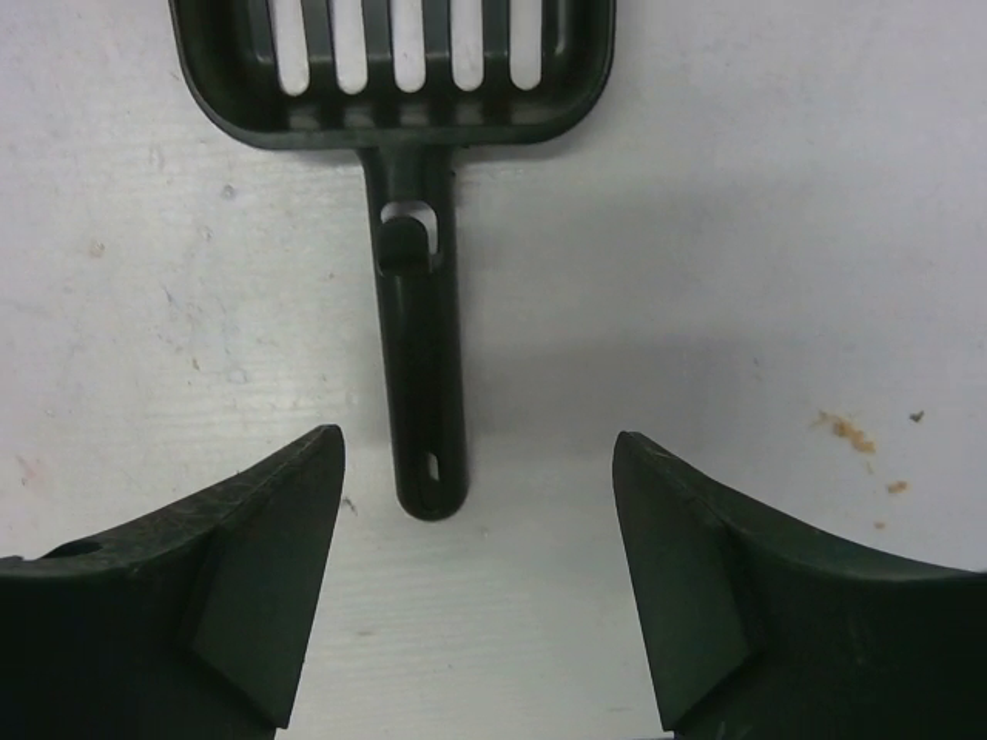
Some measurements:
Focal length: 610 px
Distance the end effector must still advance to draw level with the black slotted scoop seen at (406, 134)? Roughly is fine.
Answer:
Around 6 cm to go.
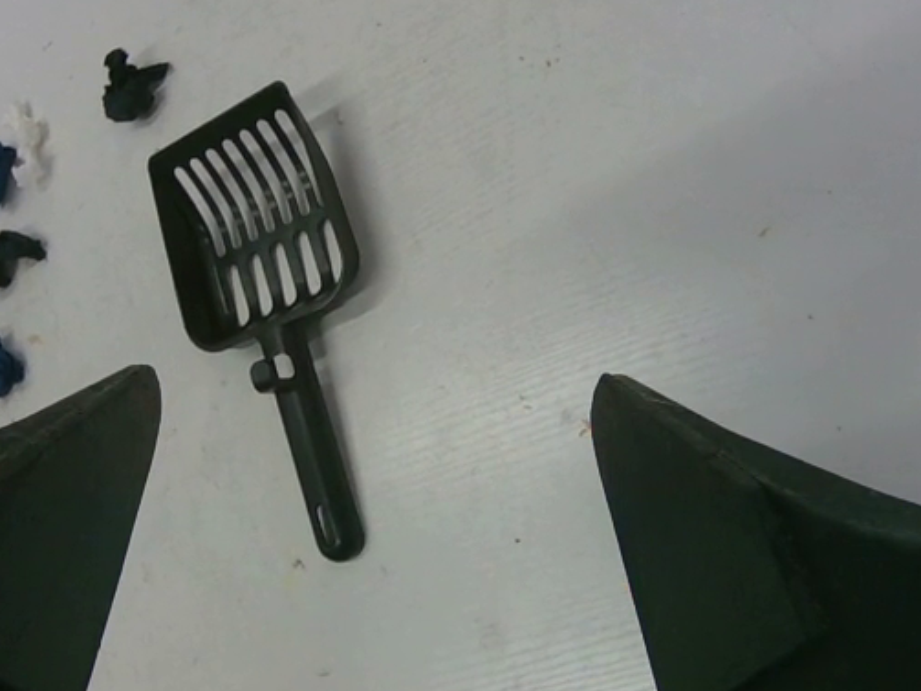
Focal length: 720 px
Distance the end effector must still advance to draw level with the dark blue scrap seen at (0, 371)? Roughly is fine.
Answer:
Around 17 cm to go.
